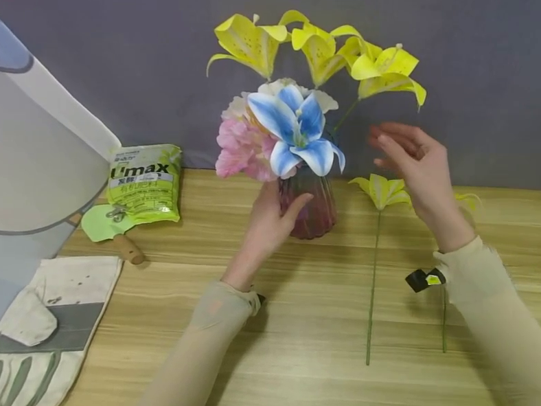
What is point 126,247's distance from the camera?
587 millimetres

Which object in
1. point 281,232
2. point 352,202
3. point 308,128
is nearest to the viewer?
point 308,128

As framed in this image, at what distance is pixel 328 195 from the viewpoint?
514 mm

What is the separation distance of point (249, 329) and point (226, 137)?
1.018 feet

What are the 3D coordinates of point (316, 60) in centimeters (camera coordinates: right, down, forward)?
(5.3, -18.4, 36.4)

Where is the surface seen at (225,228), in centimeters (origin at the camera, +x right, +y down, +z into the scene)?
(-8.1, 5.3, 60.8)

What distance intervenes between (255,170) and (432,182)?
210 millimetres

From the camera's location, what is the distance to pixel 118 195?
65.1 centimetres

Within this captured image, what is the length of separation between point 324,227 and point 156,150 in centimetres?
39.5

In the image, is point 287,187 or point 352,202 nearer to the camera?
point 287,187

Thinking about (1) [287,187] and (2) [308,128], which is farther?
(1) [287,187]

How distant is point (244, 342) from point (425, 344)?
10.50 inches

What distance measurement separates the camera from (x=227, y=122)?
1.235 ft

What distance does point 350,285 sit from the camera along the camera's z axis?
48.8cm

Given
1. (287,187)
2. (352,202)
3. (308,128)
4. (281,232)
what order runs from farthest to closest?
(352,202) → (287,187) → (281,232) → (308,128)

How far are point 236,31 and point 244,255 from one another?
0.289m

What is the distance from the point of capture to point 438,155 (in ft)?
1.115

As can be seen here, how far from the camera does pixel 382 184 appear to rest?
552 mm

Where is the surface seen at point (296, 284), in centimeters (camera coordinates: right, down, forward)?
(4.2, 14.7, 50.4)

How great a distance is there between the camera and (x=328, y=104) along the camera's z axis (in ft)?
1.301

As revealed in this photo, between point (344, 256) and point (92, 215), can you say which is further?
point (92, 215)

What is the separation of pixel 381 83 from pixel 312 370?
1.370 feet

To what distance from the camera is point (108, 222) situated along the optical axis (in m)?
0.629
